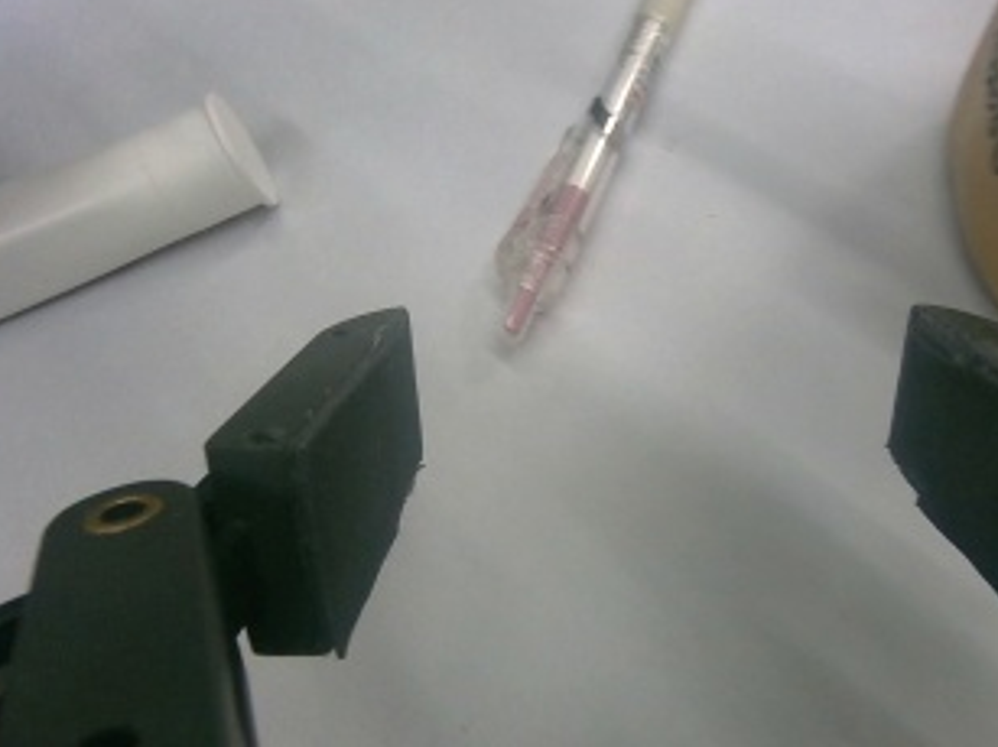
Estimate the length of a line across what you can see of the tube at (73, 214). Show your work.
Actual span ≈ 2.2 cm
Edge pixels: (56, 173), (99, 275)
Span in the image = sqrt((99 - 56)^2 + (275 - 173)^2) = 111 px
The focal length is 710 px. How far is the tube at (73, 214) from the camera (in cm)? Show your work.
Depth = focal length * actual span / span in the image = 710 * 2.2 / 111 = 14.1 cm
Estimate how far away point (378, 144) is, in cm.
17.7
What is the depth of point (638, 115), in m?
0.174
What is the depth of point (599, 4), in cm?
19.7
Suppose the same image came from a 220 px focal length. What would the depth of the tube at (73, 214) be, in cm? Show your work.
Depth = focal length * actual span / span in the image = 220 * 2.2 / 111 = 4.4 cm
